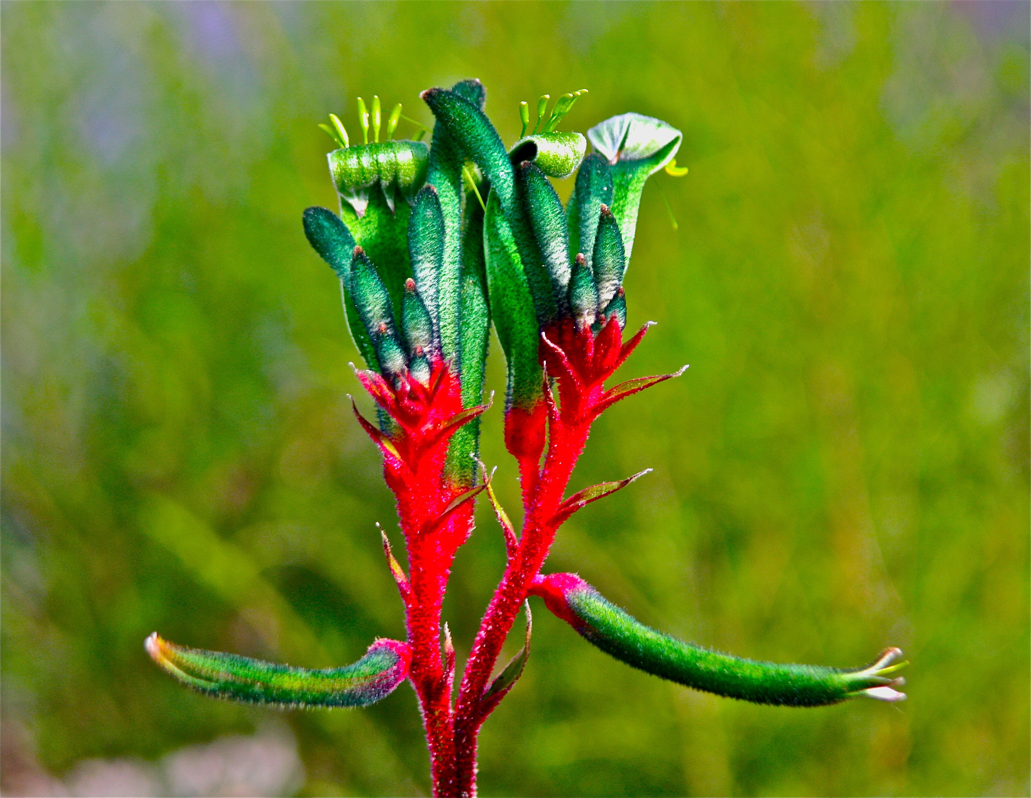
The true length of the hairy green flower tube at (707, 660), not its pixel size, is 6 cm.
In the real scene, the red flower stalk at (545, 500) and the hairy green flower tube at (707, 660) are separated by 4 cm, point to point.
